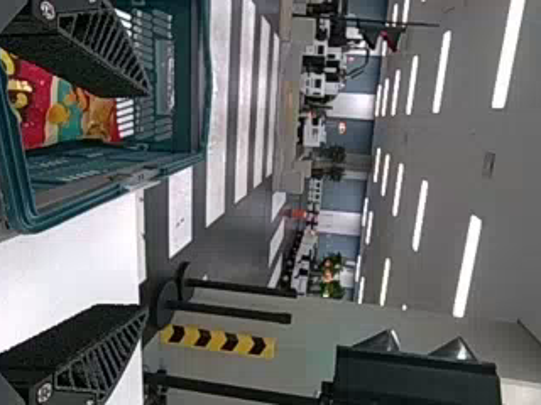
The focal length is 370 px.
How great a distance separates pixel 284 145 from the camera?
695.9 centimetres

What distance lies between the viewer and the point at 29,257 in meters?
0.411

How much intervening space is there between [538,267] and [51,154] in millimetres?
3283

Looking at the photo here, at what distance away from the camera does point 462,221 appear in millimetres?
4322

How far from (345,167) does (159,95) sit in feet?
40.140

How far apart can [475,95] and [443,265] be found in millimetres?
2225

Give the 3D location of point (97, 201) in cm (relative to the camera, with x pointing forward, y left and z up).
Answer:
(26.5, 12.3, 0.1)

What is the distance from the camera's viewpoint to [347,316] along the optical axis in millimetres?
2874

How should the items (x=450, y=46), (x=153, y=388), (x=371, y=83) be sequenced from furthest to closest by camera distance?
(x=371, y=83)
(x=450, y=46)
(x=153, y=388)

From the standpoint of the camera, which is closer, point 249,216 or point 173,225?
point 173,225

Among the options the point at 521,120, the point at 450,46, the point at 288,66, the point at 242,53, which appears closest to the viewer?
the point at 521,120

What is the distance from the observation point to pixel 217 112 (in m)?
3.246

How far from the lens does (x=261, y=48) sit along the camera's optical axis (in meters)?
4.627

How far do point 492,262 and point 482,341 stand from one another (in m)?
1.129

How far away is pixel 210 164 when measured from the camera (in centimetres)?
322.3

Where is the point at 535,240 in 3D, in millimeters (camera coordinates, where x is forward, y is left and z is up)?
(2765, -2072, -299)

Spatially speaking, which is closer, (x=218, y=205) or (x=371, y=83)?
(x=218, y=205)

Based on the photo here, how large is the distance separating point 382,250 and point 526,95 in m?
6.539

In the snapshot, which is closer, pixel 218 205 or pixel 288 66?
pixel 218 205

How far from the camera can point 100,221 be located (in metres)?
0.528

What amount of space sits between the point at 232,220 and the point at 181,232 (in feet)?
4.569

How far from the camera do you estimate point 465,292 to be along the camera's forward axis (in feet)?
12.996

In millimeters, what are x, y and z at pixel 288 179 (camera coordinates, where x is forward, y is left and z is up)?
(6768, -334, 422)
